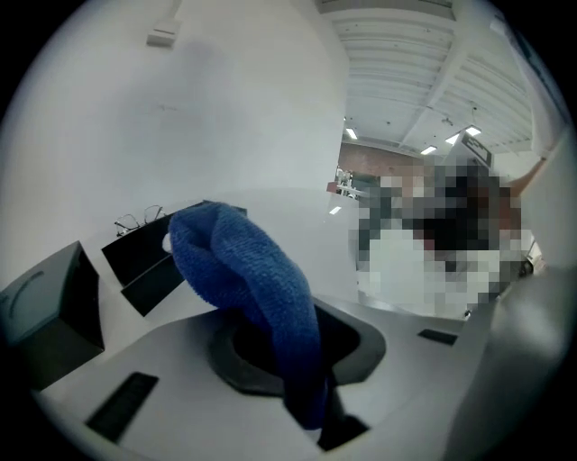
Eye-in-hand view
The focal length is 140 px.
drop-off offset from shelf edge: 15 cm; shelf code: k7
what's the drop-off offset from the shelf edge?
the drop-off offset is 15 cm.
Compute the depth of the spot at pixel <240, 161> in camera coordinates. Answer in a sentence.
The camera is separated from the spot at pixel <240, 161> by 0.54 meters.
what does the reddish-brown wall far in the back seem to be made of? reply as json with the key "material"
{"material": "brick"}
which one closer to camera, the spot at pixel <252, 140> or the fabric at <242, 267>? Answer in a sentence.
Comparing the spot at pixel <252, 140> and the fabric at <242, 267>, the smaller distance from the camera belongs to the fabric at <242, 267>.
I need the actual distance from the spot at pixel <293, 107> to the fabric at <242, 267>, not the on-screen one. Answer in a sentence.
The distance separating the spot at pixel <293, 107> and the fabric at <242, 267> is roughly 0.97 meters.
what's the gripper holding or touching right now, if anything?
it's holding a fuzzy blue cloth.
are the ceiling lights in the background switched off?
no, they're on
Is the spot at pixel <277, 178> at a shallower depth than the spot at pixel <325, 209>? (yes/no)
No
